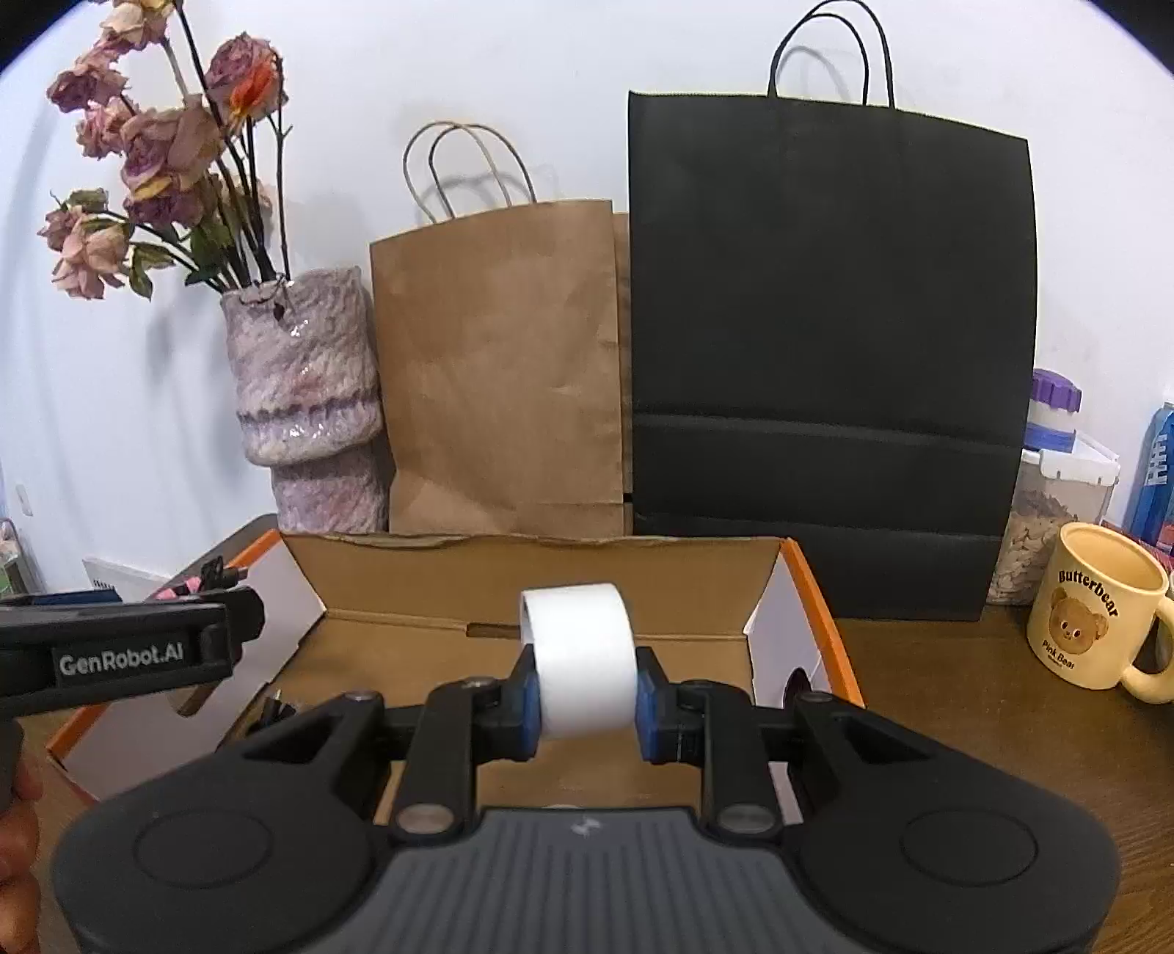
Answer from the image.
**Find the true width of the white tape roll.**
The width of the white tape roll is 23 millimetres.

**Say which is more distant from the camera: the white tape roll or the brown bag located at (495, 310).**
Ranking the white tape roll and the brown bag located at (495, 310) by depth, the farther comes out as the brown bag.

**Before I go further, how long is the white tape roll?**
Along its longest axis, the white tape roll measures 37 millimetres.

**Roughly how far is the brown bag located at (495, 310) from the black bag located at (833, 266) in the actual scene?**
The estimated distance from the black bag located at (833, 266) to the brown bag located at (495, 310) is 229 millimetres.

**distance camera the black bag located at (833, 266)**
From where the picture was taken, the black bag located at (833, 266) is about 257 millimetres away.

